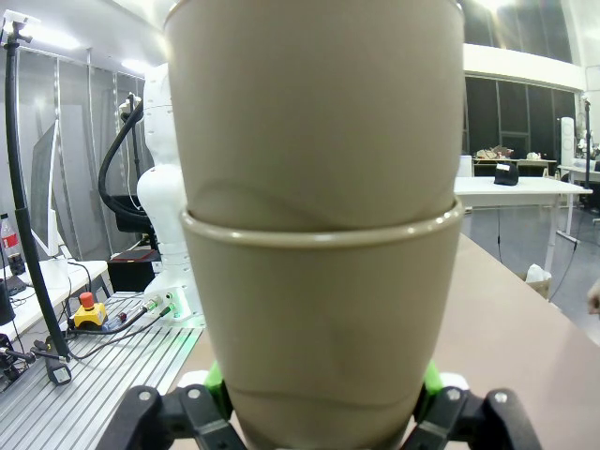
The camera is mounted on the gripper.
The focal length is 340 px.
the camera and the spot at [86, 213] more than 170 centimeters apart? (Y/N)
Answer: Y
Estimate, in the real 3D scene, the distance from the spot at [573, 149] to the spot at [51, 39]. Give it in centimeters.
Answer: About 753.4 centimeters apart.
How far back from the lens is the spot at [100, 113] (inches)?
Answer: 143.9 inches from the camera.
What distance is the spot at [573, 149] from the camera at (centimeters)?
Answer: The spot at [573, 149] sits about 422.1 centimeters away.
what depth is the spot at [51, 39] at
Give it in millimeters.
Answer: Maybe 2376 millimeters.
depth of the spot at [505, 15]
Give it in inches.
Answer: The spot at [505, 15] sits about 153.9 inches away.
